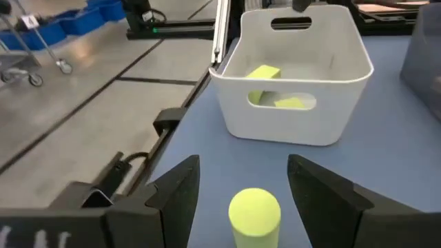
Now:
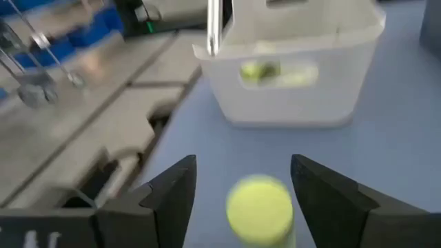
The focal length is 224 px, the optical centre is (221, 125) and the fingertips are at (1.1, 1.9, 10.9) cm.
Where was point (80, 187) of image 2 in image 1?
[97, 183]
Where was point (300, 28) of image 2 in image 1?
[298, 51]
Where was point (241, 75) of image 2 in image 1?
[248, 95]
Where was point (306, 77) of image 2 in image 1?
[305, 105]
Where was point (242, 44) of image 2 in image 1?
[245, 59]
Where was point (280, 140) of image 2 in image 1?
[276, 155]
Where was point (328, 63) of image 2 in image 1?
[325, 95]
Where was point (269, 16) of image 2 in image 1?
[273, 37]
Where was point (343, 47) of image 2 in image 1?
[338, 84]
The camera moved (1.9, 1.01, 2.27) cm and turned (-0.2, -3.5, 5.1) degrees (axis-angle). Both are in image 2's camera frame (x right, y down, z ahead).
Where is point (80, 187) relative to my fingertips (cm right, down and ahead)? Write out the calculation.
Match in image 1: (97, 183)
Lens distortion: small
With the camera's turn undone = (97, 183) rotated by (0.2, 3.5, -5.1) degrees = (120, 190)
Parallax in x = 120 - 80 = 40 px
Pixels from centre = 120 - 221 = -101 px
Depth = (focal length · move right - pixels from centre · move ahead) / parallax = (224 · 1.9 - (-101) · 2.27) / 40 = (425.6 - (-229.27)) / 40 = 654.87 / 40 = 16.4 cm
Right of the camera ≈ -10.5 cm
Down from the camera ≈ 4.6 cm
Offset = (right, down, depth) - fingertips = (-10.5, 4.6, 16.4) - (1.1, 1.9, 10.9) = (-11.6, 2.7, 5.5) cm
If I closed now, would that point be between the fingertips? no
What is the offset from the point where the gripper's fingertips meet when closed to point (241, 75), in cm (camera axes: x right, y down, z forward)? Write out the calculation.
Match in image 1: (248, 95)
Lens distortion: small
With the camera's turn undone = (248, 95) rotated by (0.2, 3.5, -5.1) degrees = (259, 91)
Parallax in x = 259 - 241 = 18 px
Pixels from centre = 259 - 221 = 38 px
Depth = (focal length · move right - pixels from centre · move ahead) / parallax = (224 · 1.9 - 38 · 2.27) / 18 = (425.6 - 86.26) / 18 = 339.34 / 18 = 18.9 cm
Right of the camera = (x - centre x) · depth / focal length = (241 - 221) · 18.9 / 224 = 1.7 cm
Down from the camera = (y - centre y) · depth / focal length = (75 - 125) · 18.9 / 224 = -4.2 cm
Offset = (right, down, depth) - fingertips = (1.7, -4.2, 18.9) - (1.1, 1.9, 10.9) = (0.6, -6.1, 8.0) cm
If I closed now, would that point be between the fingertips? no
